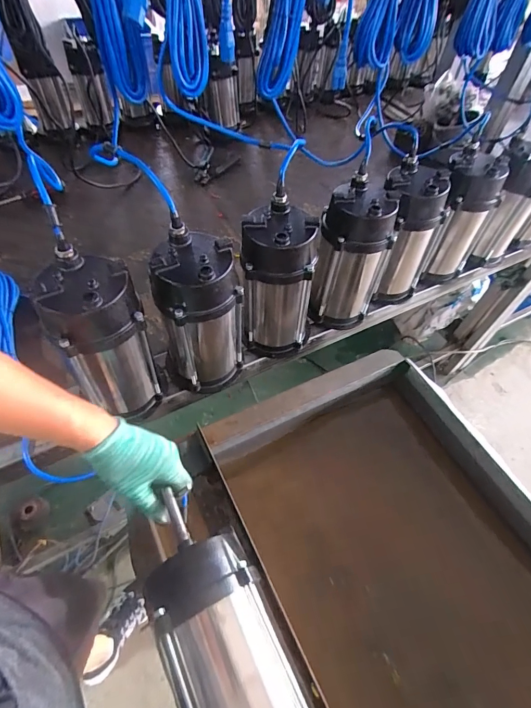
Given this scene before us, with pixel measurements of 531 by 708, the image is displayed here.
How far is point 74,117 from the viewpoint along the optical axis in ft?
3.762

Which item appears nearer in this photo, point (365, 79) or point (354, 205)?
point (354, 205)

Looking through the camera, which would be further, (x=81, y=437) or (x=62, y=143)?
(x=62, y=143)

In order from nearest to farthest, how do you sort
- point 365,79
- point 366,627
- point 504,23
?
point 366,627 < point 504,23 < point 365,79

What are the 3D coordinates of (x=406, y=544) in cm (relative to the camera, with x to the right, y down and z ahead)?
(27.8, 37.5, 70.8)

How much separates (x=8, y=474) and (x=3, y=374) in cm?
30.1

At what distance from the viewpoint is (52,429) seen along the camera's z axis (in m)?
0.397

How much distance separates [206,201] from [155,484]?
0.824 metres

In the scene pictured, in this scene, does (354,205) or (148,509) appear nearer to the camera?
(148,509)

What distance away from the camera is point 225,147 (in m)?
1.156

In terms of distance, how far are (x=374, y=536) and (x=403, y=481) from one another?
0.126 m

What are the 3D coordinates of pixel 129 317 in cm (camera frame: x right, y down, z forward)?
(-17.8, -4.7, 48.8)

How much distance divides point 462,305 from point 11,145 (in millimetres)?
1586

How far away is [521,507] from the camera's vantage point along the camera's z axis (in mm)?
591

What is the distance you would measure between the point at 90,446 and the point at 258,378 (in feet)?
3.937

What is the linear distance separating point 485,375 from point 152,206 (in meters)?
1.521

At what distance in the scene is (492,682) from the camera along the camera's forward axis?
1.888ft

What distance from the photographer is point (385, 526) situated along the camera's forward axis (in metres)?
0.721

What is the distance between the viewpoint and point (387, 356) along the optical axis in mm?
729

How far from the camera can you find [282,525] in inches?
27.14

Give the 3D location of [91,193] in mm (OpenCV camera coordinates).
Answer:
(-476, -438, 1026)

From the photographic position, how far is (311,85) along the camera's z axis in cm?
134.7

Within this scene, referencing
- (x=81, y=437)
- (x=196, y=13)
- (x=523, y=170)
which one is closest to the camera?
(x=81, y=437)
